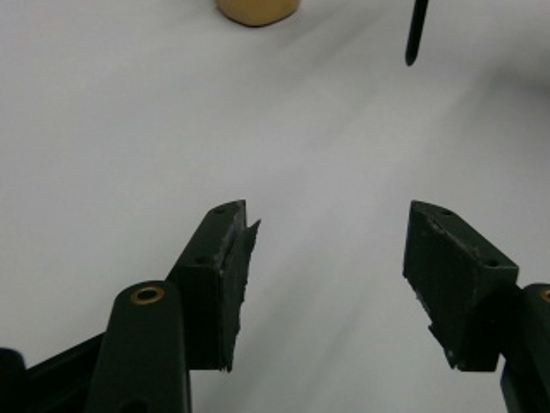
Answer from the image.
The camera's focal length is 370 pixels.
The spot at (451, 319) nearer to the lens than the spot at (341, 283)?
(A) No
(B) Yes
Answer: (B) Yes
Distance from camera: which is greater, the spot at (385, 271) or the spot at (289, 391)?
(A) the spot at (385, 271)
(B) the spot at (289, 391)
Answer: (A) the spot at (385, 271)
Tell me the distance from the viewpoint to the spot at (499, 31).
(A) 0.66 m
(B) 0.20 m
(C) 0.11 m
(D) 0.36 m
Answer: (D) 0.36 m
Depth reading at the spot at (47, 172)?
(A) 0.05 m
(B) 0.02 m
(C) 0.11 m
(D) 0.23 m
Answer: (D) 0.23 m
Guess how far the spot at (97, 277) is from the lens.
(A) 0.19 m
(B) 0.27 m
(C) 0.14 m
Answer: (A) 0.19 m
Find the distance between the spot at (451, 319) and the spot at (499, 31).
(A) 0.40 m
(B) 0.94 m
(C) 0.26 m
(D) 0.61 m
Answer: (A) 0.40 m
